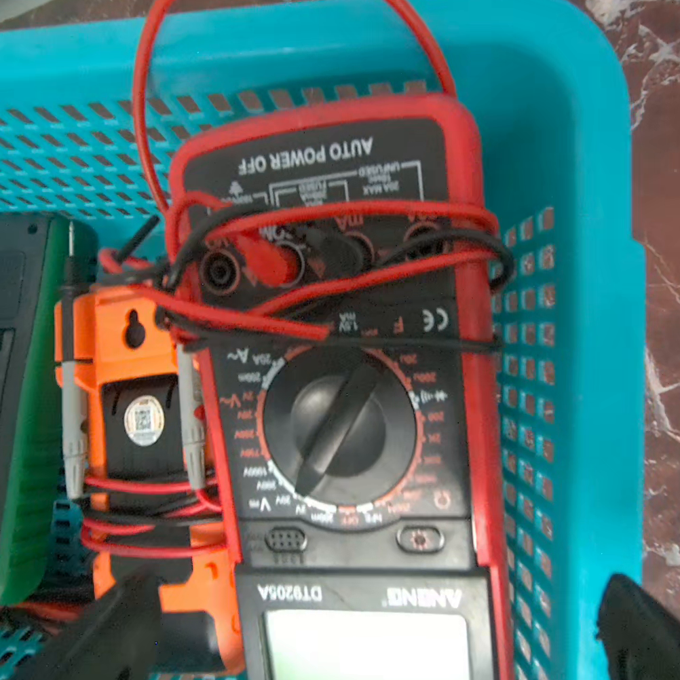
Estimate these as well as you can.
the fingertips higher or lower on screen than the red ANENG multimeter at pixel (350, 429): lower
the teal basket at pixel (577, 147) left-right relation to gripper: right
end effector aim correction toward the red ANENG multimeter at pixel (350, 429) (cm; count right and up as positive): [-0.7, 0.9]
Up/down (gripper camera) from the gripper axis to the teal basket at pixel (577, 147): up
